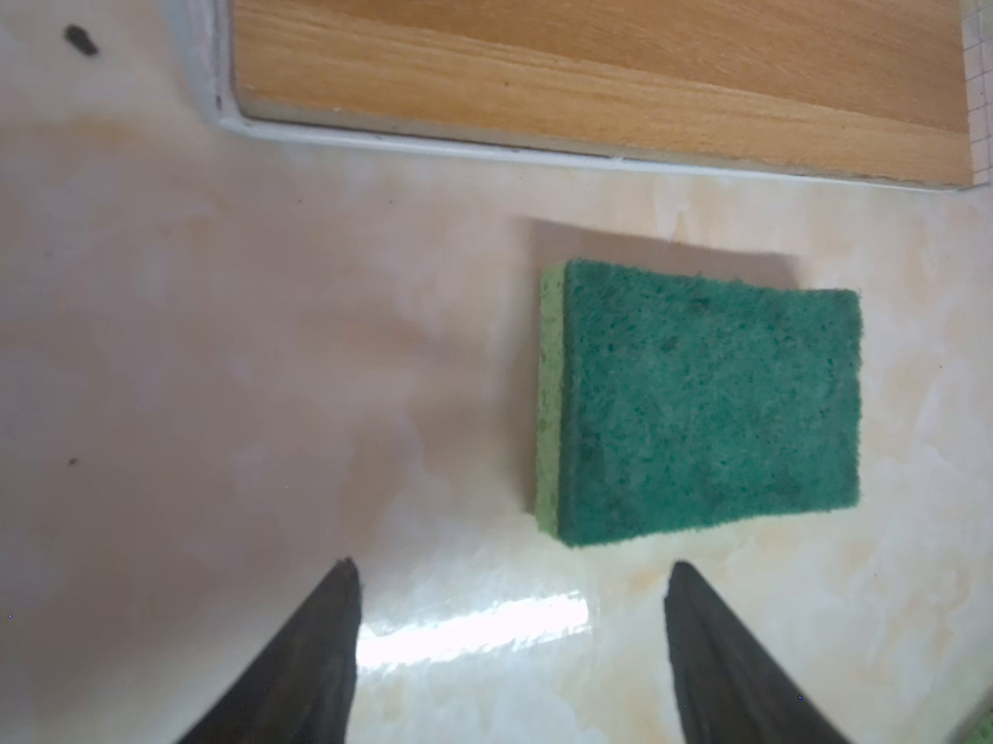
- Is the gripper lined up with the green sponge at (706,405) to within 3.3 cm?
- no
